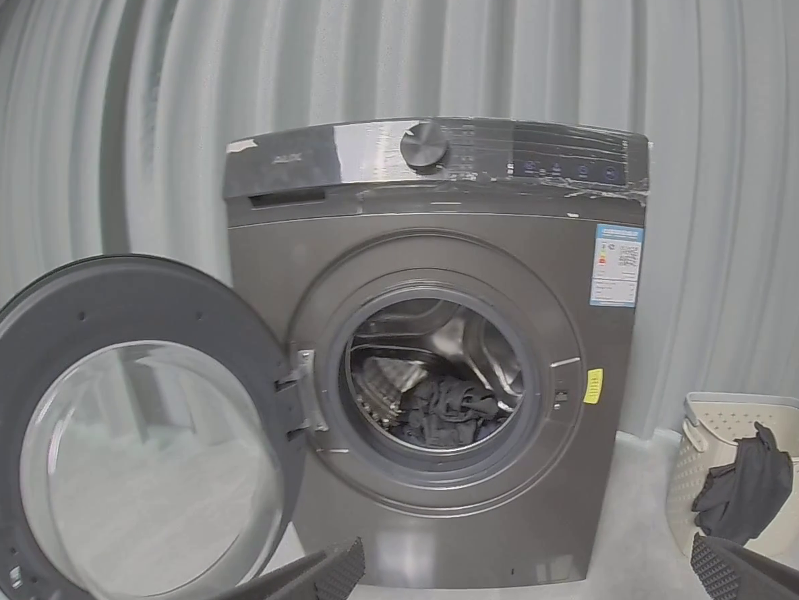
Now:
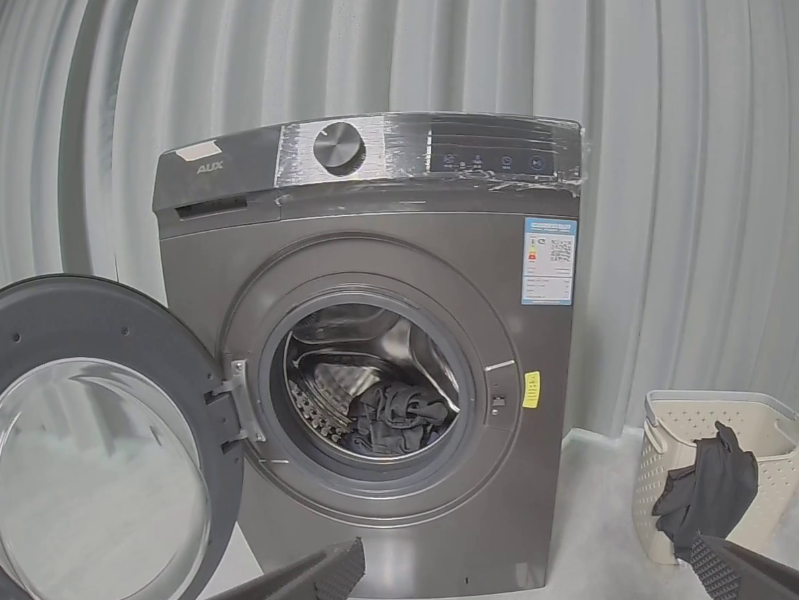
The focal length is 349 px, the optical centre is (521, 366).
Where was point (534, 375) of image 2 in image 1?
[597, 372]
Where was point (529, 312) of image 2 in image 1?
[596, 313]
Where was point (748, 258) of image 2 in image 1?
[780, 266]
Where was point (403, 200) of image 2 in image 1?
[483, 201]
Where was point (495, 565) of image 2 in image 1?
[542, 556]
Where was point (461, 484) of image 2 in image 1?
[518, 476]
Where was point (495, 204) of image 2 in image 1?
[569, 209]
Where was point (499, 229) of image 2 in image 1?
[572, 233]
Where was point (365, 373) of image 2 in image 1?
[411, 368]
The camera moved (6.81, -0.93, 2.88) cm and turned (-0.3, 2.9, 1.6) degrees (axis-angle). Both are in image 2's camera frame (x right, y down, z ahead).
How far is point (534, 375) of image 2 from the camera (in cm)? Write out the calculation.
Match in image 1: (597, 372)
Lens distortion: small
Corrected for the turn = (597, 372) rotated by (0.3, -2.9, -1.6) degrees = (579, 368)
Shift in x = 579 - 534 = 45 px
Pixels from centre = 579 - 521 = 58 px
Depth = (focal length * move right - pixels from centre * move ahead) / shift = (349 * 6.81 - 58 * 2.88) / 45 = (2376.69 - 167.04) / 45 = 2209.65 / 45 = 49.1 cm
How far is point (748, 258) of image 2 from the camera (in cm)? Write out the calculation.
Match in image 1: (780, 266)
Lens distortion: too large to triangulate
Depth by eye ~ 115.3 cm
